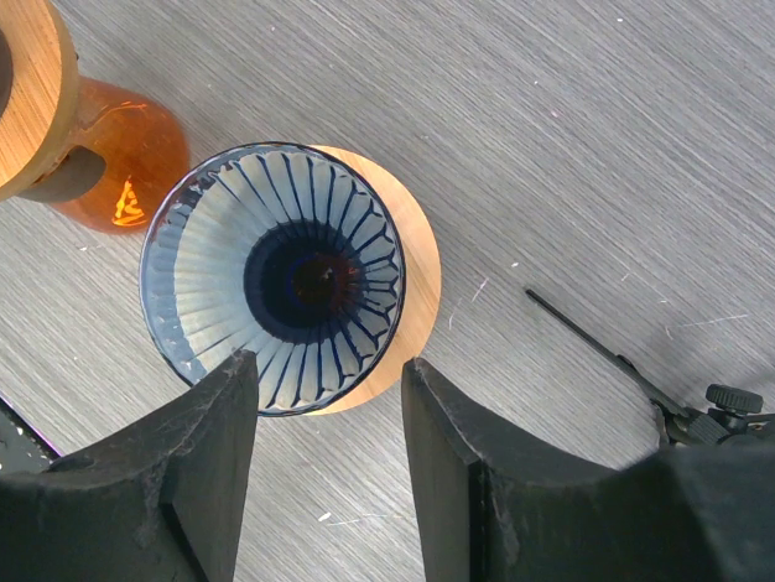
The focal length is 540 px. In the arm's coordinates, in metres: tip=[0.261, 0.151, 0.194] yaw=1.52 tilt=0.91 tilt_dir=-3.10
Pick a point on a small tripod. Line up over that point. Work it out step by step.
Small tripod: at (733, 424)
Going straight down, the gripper lands at: (345, 356)
Offset right in the image ≈ 0.174 m
Offset up in the image ≈ -0.034 m
Image right, in the arm's axes = (cos(yaw), sin(yaw)) = (cos(1.52), sin(1.52)) = (0.051, 0.999)
Image up, in the arm's axes = (-sin(yaw), cos(yaw)) = (-0.999, 0.051)
Move = offset right * image right + offset up * image up = 0.174 * (0.051, 0.999) + (-0.034) * (-0.999, 0.051) = (0.043, 0.172) m
Goal = tip + move = (0.261, 0.151) + (0.043, 0.172) = (0.304, 0.323) m
Distance to move = sqrt(0.043^2 + 0.172^2) = 0.177 m
Already lined up (within 0.02 m)? 0.177 >= 0.02, so no
